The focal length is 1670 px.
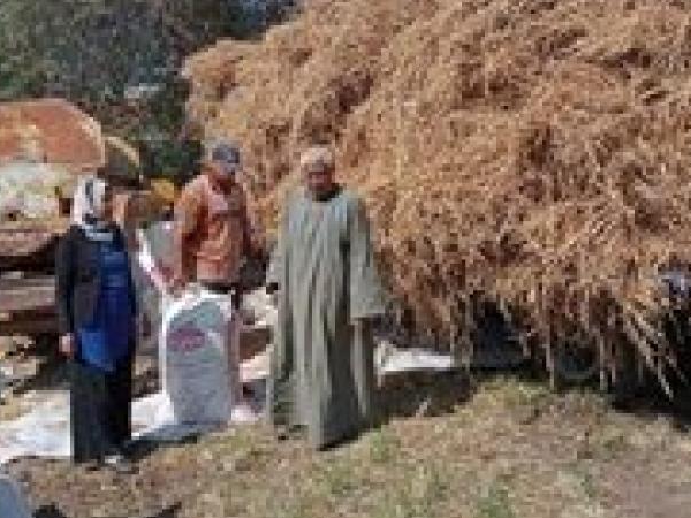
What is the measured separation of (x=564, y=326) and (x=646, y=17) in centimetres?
152

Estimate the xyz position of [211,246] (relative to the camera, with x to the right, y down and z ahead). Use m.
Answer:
(-0.68, -0.06, 8.43)

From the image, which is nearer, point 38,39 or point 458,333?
point 458,333

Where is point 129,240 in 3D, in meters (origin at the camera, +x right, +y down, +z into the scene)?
(-1.12, -0.10, 8.61)

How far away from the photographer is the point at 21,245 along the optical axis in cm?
1022

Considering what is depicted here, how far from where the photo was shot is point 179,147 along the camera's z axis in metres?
17.9

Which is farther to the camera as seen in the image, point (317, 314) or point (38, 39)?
point (38, 39)

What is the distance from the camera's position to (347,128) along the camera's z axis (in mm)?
8789

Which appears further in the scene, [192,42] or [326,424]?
[192,42]

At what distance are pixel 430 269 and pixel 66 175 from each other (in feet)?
12.2

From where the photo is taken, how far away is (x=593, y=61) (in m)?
7.78

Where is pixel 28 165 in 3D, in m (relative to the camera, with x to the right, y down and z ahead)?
(-2.05, -0.61, 10.73)

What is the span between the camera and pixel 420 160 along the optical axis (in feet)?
25.8

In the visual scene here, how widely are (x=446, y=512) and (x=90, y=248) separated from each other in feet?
6.89

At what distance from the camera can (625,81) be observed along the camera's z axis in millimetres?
7684

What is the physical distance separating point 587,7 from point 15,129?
4643mm

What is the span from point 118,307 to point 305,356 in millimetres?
922

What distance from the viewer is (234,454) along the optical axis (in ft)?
26.2

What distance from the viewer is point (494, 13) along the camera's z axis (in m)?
8.12

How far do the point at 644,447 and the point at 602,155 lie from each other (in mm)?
1319

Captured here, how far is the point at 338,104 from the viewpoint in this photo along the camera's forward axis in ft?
29.4
